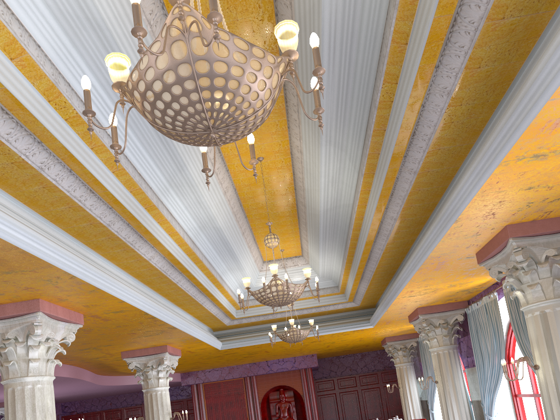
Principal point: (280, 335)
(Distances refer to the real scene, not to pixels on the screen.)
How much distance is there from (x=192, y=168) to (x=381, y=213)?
96.7 inches

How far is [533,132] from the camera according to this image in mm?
3268

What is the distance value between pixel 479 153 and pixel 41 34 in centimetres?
335

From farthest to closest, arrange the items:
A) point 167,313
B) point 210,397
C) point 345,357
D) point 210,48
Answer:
point 345,357 → point 210,397 → point 167,313 → point 210,48

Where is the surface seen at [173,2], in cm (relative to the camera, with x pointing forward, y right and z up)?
(177, -40, 126)

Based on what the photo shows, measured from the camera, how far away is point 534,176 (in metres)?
4.02

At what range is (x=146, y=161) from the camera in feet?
16.5

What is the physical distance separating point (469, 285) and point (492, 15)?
5.94 meters

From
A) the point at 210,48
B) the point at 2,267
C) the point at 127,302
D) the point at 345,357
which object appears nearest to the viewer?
the point at 210,48

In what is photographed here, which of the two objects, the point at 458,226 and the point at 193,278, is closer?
the point at 458,226

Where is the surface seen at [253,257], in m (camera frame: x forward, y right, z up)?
(9.86, -0.56, 1.66)

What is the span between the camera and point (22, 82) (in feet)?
10.6

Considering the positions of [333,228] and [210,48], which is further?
[333,228]

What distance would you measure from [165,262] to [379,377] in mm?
13411

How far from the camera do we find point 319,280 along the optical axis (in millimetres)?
11272

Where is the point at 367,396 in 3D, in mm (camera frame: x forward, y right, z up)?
(18616, 3489, -2418)

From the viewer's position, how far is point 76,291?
5463 mm

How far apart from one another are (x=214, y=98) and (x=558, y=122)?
2536 mm

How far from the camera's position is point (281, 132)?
582 centimetres

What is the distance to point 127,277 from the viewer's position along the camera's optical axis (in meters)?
6.95

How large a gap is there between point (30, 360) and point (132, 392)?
13.9 meters

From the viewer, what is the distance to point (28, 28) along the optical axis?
310 centimetres

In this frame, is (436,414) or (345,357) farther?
(345,357)
